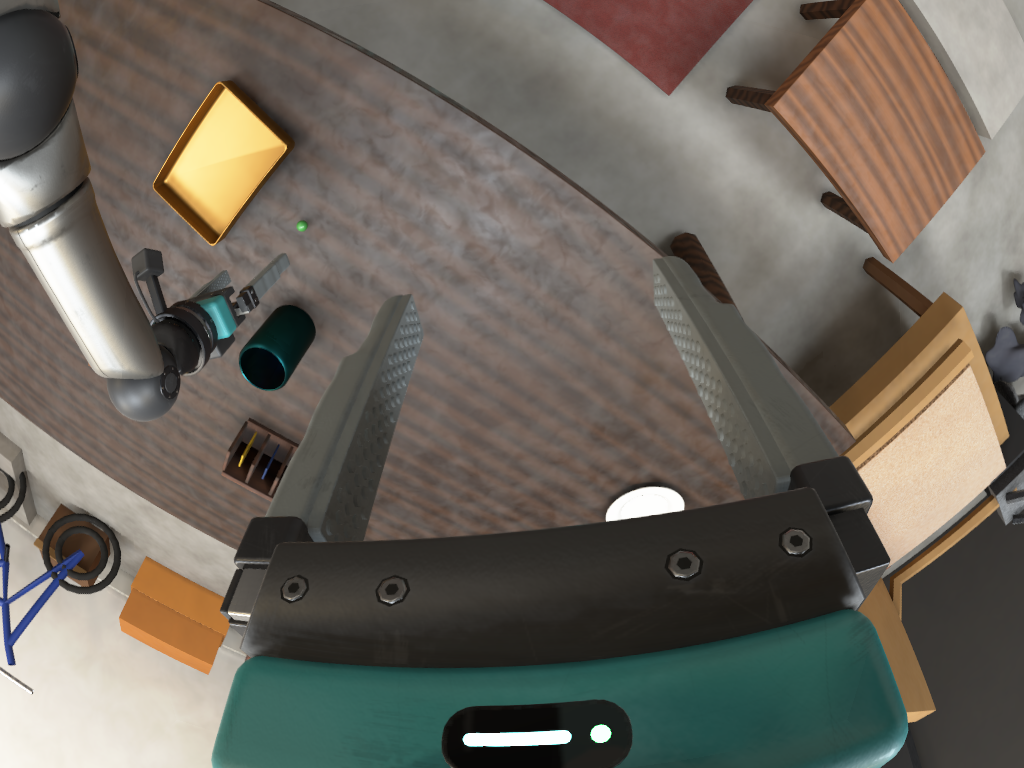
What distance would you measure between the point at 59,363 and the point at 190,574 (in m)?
2.721

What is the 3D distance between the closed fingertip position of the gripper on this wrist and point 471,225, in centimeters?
58.0

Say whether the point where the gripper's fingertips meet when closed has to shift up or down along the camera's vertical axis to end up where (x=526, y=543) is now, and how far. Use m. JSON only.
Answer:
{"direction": "down", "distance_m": 0.050}

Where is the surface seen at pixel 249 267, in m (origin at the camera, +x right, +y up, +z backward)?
(-0.440, 0.195, -0.738)

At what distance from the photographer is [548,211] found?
0.690 meters

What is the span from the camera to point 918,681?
119.1 centimetres

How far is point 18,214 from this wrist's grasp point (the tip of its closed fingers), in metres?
0.308

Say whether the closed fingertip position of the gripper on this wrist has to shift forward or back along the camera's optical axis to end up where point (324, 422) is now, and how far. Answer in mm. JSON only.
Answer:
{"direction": "back", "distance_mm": 55}

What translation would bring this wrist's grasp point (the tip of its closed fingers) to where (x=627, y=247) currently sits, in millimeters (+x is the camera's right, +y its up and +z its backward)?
(167, 177, -554)

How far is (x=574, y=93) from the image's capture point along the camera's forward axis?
1245 mm

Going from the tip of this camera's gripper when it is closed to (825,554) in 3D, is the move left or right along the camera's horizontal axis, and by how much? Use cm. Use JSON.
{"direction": "right", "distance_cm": 3.2}

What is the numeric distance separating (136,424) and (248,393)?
15.45 inches

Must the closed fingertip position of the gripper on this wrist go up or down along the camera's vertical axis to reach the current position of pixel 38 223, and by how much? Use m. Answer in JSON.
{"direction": "up", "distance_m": 0.069}

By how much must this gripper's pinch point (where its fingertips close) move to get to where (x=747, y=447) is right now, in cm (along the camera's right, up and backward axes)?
(3.8, -4.2, 7.6)

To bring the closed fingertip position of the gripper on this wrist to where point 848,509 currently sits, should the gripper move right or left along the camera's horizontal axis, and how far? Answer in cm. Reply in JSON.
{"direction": "right", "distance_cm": 4.7}

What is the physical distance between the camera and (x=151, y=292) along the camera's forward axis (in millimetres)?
368

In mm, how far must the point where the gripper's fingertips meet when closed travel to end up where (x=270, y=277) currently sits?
427

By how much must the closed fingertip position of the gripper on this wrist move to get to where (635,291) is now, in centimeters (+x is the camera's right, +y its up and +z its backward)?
(18.8, 11.7, -59.6)

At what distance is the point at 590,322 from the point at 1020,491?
2049mm

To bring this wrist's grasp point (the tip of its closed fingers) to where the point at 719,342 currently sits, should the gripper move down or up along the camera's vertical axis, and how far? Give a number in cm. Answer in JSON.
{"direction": "down", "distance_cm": 2.0}
